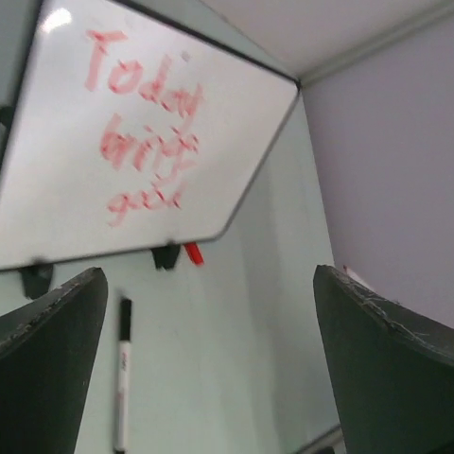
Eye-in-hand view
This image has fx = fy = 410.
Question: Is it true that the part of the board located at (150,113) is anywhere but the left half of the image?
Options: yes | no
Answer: no

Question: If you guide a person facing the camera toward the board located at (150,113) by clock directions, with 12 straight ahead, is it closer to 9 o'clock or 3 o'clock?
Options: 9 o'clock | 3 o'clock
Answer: 3 o'clock

